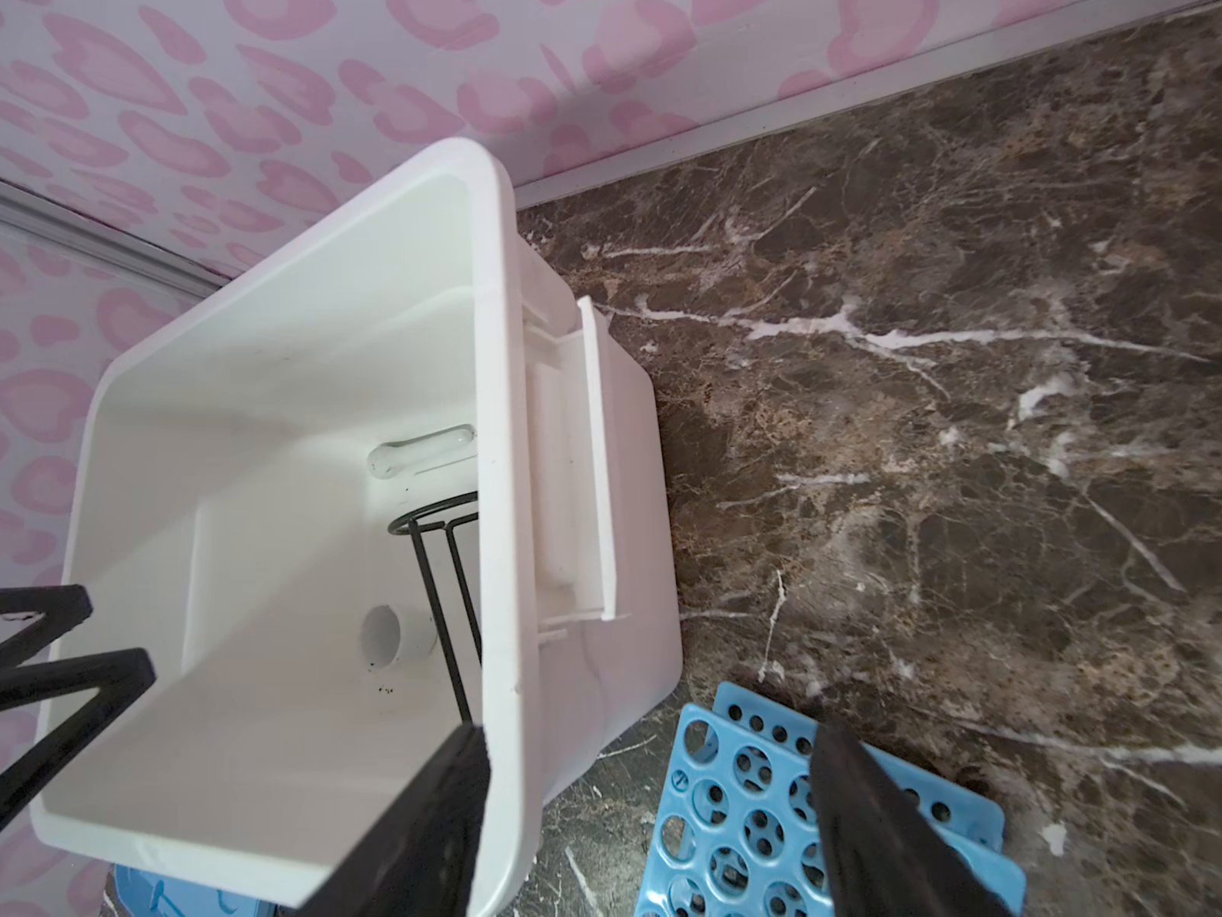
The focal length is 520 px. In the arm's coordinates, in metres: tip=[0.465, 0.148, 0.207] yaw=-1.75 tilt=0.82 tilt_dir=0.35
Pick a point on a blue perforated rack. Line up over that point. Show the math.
Blue perforated rack: at (734, 851)
Going straight down, the gripper lands at: (821, 641)
Gap right in the image ≈ -0.032 m
Gap up in the image ≈ -0.073 m
Image right, in the arm's axes = (cos(yaw), sin(yaw)) = (cos(-1.75), sin(-1.75)) = (-0.178, -0.984)
Image up, in the arm's axes = (-sin(yaw), cos(yaw)) = (0.984, -0.178)
Move = gap right × image right + gap up × image up = -0.032 × (-0.178, -0.984) + (-0.073) × (0.984, -0.178) = (-0.066, 0.044) m
Goal = tip + move = (0.465, 0.148) + (-0.066, 0.044) = (0.399, 0.192) m
Length of the move = √((-0.066)² + 0.044²) = 0.079 m
Lined up before the move (within 0.02 m)? 0.079 ≥ 0.02, so no
